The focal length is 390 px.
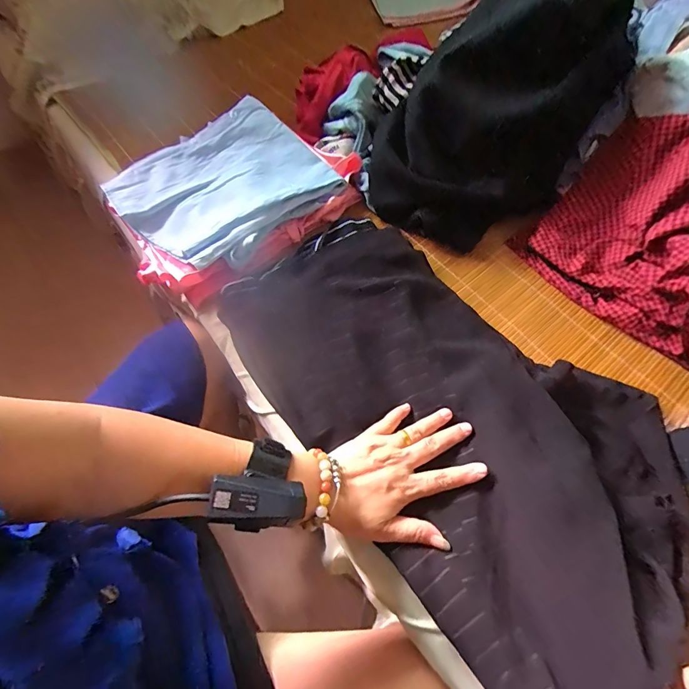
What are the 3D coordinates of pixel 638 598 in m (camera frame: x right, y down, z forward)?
(0.219, 0.189, 0.294)

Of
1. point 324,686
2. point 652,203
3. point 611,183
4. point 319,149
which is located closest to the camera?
point 324,686

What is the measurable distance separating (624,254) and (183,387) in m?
0.578

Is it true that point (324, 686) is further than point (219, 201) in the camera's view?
No

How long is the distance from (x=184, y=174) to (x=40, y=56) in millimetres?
470

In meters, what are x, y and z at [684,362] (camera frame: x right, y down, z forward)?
(0.376, 0.020, 0.436)

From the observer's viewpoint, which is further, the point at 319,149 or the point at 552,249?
the point at 319,149

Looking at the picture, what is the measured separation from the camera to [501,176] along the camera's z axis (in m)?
0.522

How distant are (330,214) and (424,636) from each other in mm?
502

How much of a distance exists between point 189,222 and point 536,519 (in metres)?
0.511

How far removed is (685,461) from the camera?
37.0 cm

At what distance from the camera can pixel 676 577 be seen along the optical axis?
13.19 inches

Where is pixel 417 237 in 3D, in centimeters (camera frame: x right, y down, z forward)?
(10.1, -14.9, 54.9)

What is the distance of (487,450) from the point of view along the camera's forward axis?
1.271ft

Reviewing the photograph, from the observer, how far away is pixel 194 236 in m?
0.494

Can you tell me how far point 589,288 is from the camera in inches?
19.11

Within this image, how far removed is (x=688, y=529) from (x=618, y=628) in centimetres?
14.4

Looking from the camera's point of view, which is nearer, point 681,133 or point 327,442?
point 327,442

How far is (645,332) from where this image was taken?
1.497 feet

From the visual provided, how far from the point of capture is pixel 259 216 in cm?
50.5

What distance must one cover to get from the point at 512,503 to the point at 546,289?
283 mm

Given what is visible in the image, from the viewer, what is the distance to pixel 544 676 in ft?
0.934

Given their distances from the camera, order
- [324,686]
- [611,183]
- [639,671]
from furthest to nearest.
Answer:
[611,183] → [324,686] → [639,671]
